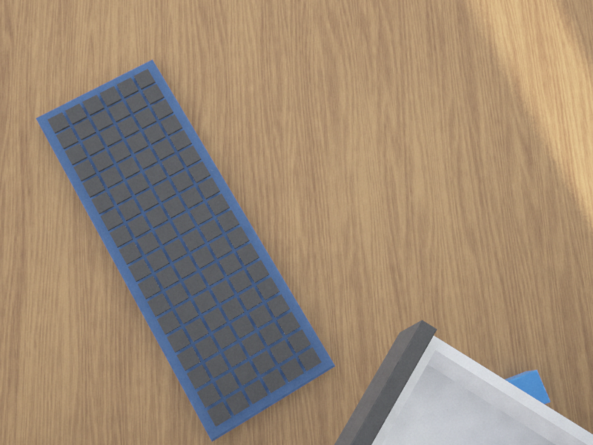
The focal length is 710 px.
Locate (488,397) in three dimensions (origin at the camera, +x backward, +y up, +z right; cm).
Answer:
(-53.5, -13.2, 14.5)

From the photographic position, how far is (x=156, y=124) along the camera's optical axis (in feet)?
2.302

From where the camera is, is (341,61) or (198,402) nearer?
(198,402)

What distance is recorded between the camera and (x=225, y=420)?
0.636m

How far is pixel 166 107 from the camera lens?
27.82 inches

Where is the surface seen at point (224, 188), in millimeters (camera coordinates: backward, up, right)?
(-691, 34, -71)

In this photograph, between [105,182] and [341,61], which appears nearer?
[105,182]

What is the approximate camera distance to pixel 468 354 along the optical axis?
67.5 centimetres

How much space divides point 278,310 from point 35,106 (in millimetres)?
323

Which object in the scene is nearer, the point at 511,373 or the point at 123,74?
the point at 511,373

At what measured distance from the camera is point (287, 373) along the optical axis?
64.6 cm

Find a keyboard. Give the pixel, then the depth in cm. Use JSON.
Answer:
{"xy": [184, 249], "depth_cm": 67.1}

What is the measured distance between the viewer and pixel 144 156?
2.273ft

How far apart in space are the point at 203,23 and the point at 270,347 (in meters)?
0.348

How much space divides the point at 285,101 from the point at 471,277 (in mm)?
258

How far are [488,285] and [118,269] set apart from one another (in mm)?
357

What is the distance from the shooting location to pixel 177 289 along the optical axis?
66.1 cm

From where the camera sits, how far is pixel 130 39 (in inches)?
29.23
